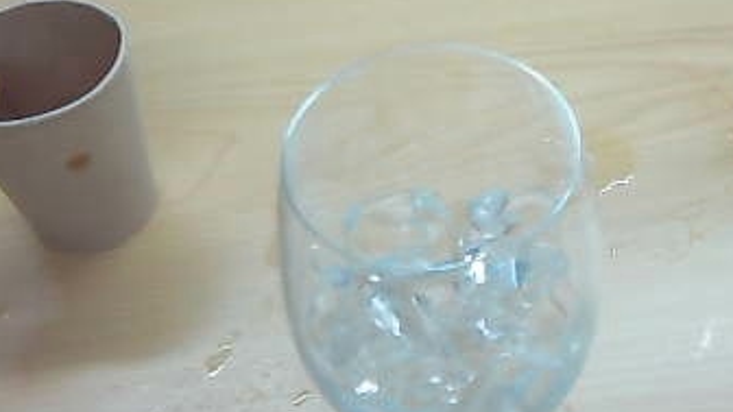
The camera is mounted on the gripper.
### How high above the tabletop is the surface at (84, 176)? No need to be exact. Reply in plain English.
It's 5 cm up.

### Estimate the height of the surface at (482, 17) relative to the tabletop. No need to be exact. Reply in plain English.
It's 0 cm up.

